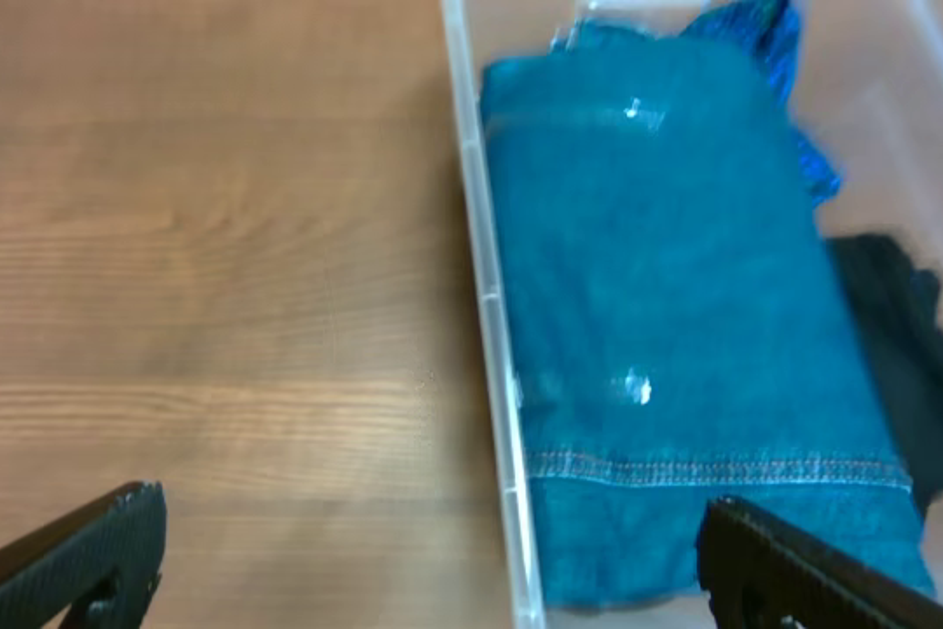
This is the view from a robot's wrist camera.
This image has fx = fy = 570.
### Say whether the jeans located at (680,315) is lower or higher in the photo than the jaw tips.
higher

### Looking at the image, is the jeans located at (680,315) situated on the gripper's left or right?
right

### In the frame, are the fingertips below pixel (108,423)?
yes

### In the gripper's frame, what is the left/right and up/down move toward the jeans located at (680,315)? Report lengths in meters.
right by 0.115 meters, down by 0.045 meters

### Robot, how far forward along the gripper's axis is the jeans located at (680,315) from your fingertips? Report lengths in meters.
0.170 meters

